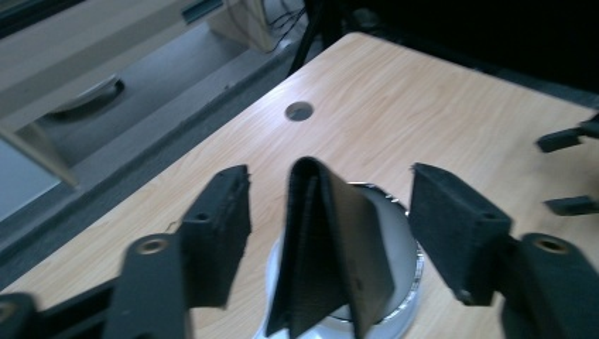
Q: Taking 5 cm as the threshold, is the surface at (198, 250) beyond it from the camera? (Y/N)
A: Y
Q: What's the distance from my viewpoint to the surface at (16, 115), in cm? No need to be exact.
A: 105 cm
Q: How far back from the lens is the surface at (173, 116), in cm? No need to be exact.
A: 147 cm
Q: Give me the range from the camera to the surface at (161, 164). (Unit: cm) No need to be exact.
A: 132 cm
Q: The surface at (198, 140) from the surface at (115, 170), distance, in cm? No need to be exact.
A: 37 cm
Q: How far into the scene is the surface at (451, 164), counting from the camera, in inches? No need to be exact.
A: 16 in
